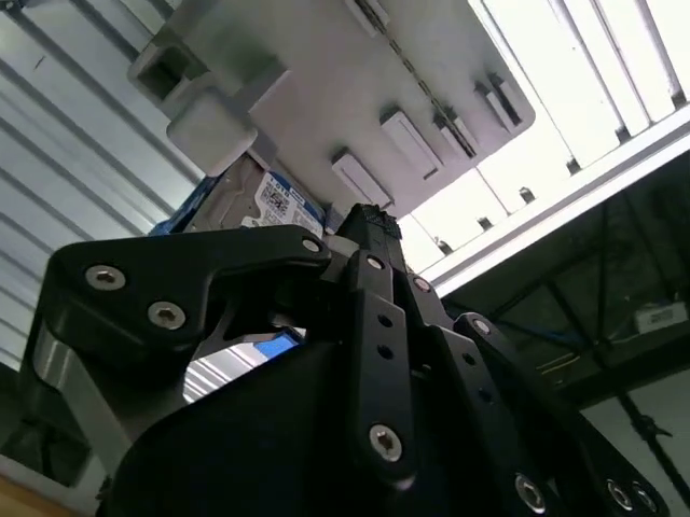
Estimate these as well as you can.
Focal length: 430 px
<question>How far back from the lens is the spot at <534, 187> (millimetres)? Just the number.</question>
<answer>346</answer>
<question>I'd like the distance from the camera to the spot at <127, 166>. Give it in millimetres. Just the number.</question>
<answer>343</answer>
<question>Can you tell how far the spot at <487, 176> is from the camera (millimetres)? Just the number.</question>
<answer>342</answer>
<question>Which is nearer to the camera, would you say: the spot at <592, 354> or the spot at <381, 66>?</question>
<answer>spot at <381, 66></answer>
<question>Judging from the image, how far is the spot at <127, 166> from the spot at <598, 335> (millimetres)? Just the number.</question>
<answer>1161</answer>
